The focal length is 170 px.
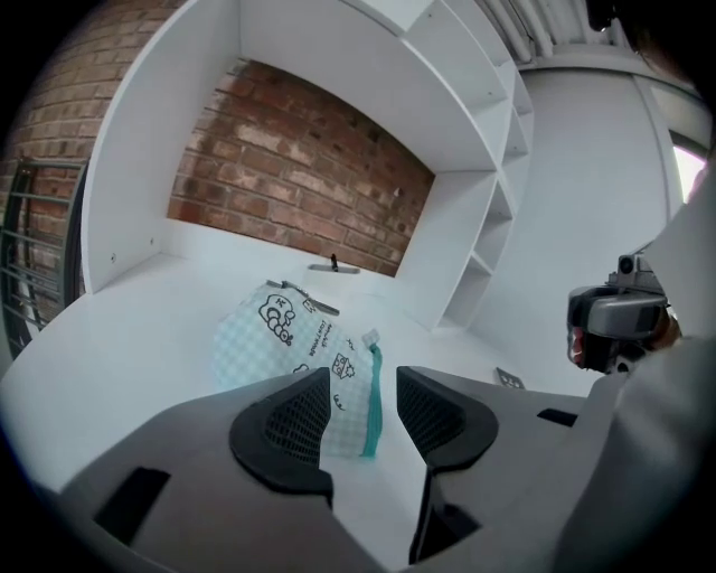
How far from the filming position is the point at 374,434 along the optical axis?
117 millimetres

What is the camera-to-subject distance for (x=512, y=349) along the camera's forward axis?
53.1 cm

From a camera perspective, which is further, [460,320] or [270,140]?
[460,320]

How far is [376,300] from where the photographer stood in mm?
552

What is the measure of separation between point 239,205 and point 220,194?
0.06m

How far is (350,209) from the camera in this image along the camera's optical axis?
0.53 m

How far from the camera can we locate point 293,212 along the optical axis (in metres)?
0.45

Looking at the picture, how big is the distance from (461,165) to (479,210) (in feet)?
0.55

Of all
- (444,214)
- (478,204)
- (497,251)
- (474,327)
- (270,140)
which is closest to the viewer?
(270,140)

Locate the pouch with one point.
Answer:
[295, 337]

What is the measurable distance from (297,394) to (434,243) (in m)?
0.54

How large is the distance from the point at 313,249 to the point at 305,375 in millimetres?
488

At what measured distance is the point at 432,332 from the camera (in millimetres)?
462

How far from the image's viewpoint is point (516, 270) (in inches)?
21.79

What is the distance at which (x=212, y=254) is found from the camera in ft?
1.02

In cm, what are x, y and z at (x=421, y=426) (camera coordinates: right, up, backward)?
(2.9, -7.0, -6.7)

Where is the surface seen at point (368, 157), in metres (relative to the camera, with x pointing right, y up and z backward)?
(0.019, 0.421, -0.481)

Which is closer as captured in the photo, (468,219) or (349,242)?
(468,219)
